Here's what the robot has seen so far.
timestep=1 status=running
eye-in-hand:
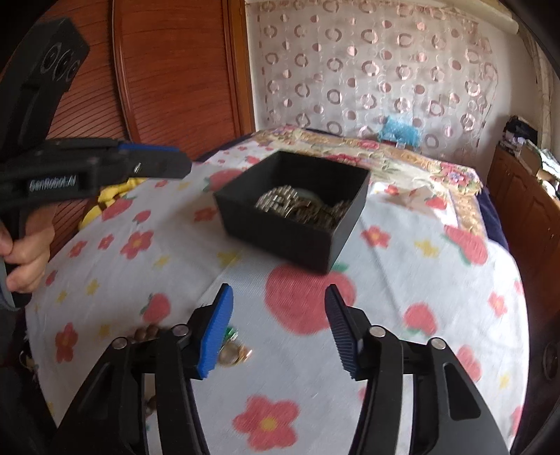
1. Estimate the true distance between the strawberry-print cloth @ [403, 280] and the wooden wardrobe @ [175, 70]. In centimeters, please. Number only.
116.4
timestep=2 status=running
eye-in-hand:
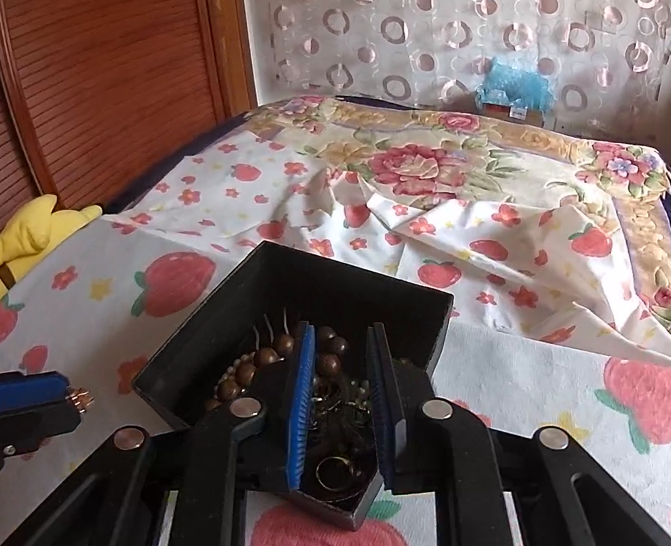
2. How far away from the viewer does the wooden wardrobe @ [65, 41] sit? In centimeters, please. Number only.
61.0
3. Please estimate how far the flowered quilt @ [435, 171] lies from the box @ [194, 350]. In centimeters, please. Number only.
88.5
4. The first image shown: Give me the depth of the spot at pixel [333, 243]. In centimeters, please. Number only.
16.4
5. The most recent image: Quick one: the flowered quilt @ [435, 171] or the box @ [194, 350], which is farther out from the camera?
flowered quilt
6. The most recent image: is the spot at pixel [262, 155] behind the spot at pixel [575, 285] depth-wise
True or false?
true
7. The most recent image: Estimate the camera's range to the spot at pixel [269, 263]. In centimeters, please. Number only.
24.7
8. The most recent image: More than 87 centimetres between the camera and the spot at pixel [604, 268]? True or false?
false
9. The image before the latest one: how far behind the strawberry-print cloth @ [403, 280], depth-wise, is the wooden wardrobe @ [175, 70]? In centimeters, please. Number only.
53.3
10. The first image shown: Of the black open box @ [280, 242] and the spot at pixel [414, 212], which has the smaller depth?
black open box @ [280, 242]
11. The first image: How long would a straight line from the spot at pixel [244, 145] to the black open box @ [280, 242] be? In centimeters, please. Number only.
105.7
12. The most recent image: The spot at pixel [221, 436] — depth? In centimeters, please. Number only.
7.1
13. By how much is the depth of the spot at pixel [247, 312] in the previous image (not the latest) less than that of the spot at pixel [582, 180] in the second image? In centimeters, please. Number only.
71.0
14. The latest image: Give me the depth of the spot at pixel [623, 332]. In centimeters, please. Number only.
43.1
